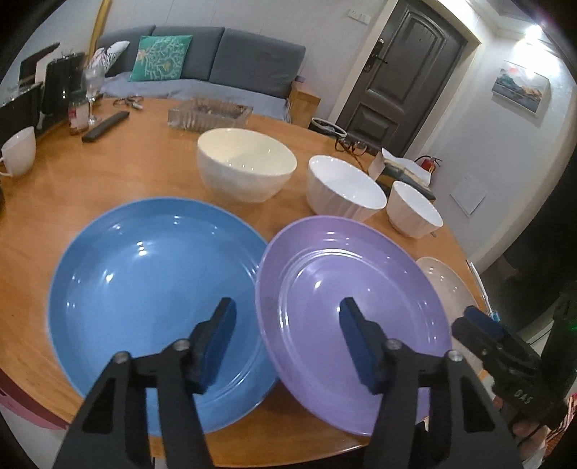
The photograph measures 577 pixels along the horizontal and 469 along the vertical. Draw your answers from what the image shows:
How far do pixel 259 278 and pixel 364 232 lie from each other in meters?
0.14

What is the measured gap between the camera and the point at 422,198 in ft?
1.25

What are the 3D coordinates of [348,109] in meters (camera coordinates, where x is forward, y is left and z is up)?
(1.712, -0.559, 1.249)

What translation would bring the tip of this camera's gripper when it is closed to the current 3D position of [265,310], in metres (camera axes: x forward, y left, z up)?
(0.000, 0.013, -0.006)

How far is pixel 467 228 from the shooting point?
1.35m

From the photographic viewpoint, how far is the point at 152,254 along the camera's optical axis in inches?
6.71

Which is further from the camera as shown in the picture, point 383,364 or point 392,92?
point 392,92

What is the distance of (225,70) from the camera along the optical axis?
3.791 feet

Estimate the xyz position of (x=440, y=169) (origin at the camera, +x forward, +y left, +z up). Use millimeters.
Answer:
(1667, -1478, 718)

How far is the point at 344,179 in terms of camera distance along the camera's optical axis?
1.077 feet

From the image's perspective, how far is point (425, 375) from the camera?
5.8cm

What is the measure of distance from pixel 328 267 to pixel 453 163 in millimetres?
2131

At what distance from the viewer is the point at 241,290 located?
181 millimetres

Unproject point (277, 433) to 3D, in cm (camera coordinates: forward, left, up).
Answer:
(11.5, 0.8, -13.6)

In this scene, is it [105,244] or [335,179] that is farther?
[335,179]

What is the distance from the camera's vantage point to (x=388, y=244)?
8.77 inches

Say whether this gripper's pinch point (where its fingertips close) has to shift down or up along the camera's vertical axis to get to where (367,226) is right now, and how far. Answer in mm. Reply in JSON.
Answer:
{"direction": "up", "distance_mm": 53}

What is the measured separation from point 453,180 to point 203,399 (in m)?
2.20

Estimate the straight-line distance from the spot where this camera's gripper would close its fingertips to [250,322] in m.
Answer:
0.05

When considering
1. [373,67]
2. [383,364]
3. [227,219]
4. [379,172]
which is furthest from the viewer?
[373,67]

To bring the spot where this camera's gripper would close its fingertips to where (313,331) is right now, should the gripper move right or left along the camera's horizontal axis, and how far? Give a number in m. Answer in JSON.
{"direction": "right", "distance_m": 0.020}

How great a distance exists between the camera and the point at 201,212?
0.20 m

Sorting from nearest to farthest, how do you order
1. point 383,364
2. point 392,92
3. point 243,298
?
point 383,364
point 243,298
point 392,92

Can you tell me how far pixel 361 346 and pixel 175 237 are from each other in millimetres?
181

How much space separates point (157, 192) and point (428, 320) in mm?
337

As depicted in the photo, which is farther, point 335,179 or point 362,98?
point 362,98

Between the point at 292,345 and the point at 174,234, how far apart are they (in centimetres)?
14.5
